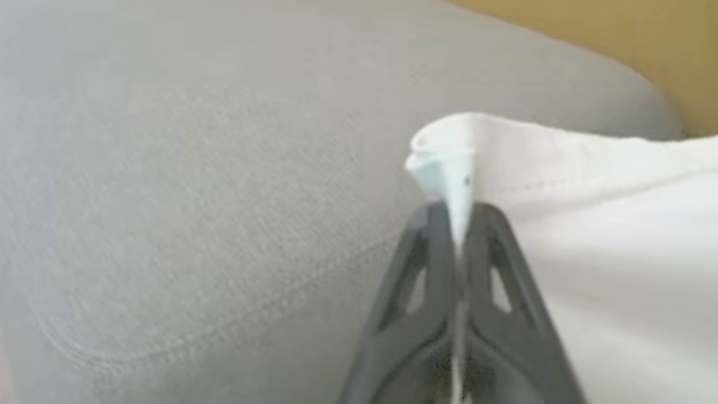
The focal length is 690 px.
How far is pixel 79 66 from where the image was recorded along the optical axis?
758 millimetres

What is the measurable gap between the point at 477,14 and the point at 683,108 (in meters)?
0.26

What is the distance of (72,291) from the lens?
0.47 m

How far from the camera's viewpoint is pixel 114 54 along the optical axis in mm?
766

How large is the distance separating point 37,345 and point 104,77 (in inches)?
12.99

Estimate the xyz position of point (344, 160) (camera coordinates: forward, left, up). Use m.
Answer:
(0.517, 0.009, 0.031)

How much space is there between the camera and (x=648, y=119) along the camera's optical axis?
22.91 inches

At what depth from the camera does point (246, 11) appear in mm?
826

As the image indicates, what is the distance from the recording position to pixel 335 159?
52.1 cm

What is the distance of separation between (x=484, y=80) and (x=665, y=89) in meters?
0.20

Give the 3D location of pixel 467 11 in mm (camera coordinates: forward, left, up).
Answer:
(796, -130, 226)

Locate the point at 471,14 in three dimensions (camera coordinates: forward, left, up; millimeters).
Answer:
(780, -132, 218)

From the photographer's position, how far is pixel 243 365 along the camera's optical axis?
1.406 feet

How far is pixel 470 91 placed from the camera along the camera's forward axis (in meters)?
0.58

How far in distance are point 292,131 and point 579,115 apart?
0.771 ft

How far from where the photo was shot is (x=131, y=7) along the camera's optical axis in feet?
2.98

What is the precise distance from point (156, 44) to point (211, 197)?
13.02 inches

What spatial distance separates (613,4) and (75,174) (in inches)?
20.60
